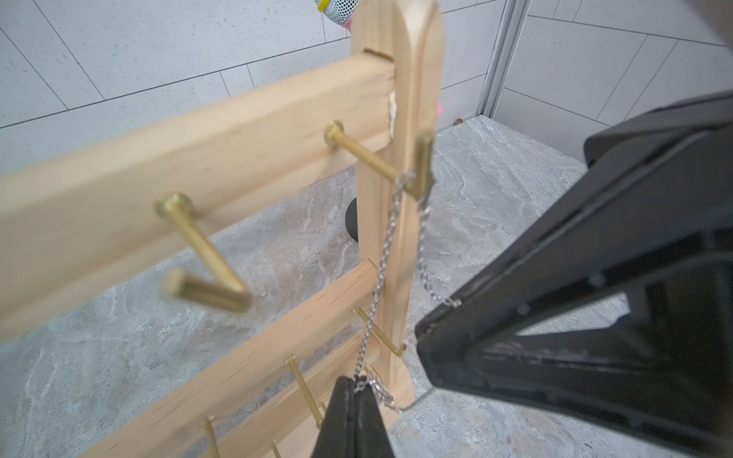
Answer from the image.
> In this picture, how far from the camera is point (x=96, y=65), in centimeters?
28.1
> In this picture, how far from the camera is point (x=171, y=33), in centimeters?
29.5
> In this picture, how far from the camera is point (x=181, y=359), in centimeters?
29.4
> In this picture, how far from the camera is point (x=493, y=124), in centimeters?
55.7
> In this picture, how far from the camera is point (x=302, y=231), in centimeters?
40.4
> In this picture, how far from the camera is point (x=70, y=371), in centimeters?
29.5
